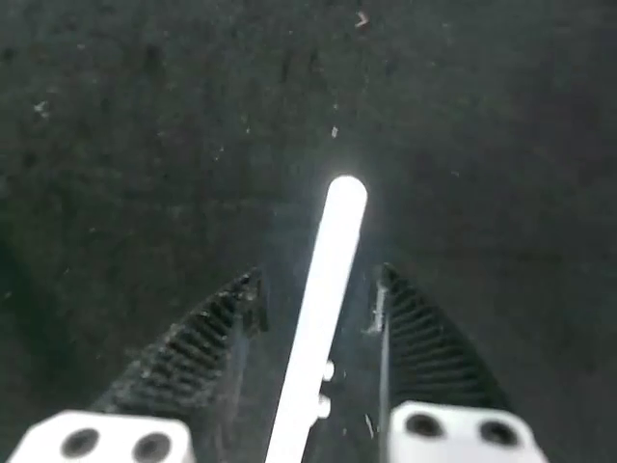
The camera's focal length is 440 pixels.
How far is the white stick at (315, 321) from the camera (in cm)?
14.7
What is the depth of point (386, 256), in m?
0.144
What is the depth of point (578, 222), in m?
0.140
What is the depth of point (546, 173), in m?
0.136
